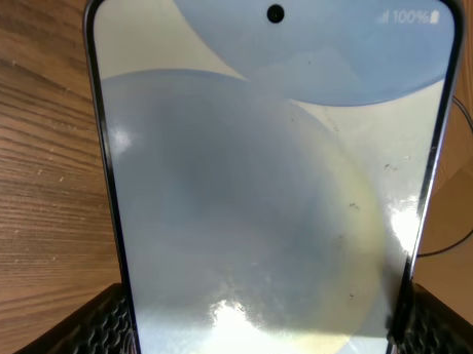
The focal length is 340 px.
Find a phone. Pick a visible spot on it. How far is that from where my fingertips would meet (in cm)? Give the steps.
Where the fingertips would meet: pixel (248, 303), depth ≈ 9.5 cm
Phone: pixel (273, 99), depth ≈ 7.2 cm
Forward = object depth - fingertip depth = 7.2 - 9.5 = -2.3 cm
Right of the fingertips ≈ 0.6 cm
Down from the fingertips ≈ -5.2 cm
Distance = √(forward² + right² + down²) = √((-2.3)² + 0.6² + (-5.2)²) = 5.7 cm
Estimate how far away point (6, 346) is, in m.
0.255
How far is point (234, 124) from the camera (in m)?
0.075
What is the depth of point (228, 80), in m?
0.071
